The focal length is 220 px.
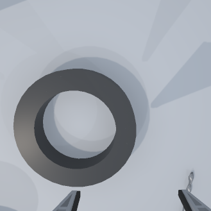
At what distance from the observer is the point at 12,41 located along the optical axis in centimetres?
22.2

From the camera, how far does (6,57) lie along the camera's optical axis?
0.739 ft

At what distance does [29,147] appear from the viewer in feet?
0.706

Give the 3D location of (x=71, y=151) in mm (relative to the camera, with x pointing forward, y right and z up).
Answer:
(239, -35, -49)

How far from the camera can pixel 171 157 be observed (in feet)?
0.765

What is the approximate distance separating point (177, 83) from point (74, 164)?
13.2 centimetres

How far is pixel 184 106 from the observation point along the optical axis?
0.728 ft

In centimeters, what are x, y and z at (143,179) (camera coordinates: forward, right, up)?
(24.0, 4.3, -8.1)

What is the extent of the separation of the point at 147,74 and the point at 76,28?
3.19 inches

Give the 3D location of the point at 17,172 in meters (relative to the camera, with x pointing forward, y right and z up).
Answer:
(0.247, -0.094, -0.072)

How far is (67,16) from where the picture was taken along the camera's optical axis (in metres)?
0.214

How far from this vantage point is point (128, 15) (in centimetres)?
21.0

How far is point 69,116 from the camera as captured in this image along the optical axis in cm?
23.2

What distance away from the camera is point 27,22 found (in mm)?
218
